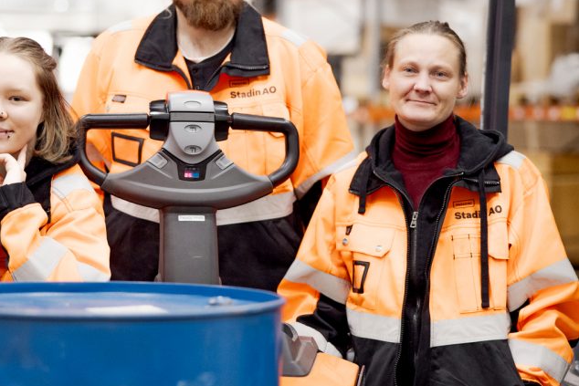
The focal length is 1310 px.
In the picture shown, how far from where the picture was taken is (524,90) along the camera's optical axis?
10162mm

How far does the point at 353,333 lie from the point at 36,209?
808 mm

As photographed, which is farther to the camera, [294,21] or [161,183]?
[294,21]

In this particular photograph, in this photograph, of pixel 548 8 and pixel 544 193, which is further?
pixel 548 8

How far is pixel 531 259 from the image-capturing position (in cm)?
298

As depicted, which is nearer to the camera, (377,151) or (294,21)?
(377,151)

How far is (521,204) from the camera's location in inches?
119

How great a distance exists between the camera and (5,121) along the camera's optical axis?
9.28 feet

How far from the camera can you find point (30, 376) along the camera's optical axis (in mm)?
1810

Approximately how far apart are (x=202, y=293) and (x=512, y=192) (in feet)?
3.47

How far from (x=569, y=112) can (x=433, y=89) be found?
6811mm

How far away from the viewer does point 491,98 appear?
3952 millimetres

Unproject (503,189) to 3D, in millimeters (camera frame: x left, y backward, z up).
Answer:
(-490, -3031, 9)

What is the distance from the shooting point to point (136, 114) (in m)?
2.88

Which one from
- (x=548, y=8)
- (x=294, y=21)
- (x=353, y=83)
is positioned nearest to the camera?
(x=548, y=8)

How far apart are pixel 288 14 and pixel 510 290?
13728mm

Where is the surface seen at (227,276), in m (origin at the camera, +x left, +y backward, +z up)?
(0.17, -3.60, -0.23)

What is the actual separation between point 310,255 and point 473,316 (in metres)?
0.42

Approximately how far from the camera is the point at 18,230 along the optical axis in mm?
2702

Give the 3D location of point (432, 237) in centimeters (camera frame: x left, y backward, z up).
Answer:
(-32, -300, -10)

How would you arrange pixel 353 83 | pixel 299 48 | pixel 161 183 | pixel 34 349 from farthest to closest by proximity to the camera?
pixel 353 83 > pixel 299 48 > pixel 161 183 > pixel 34 349

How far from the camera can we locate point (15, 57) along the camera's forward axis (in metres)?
2.87

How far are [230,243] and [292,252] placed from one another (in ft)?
0.58
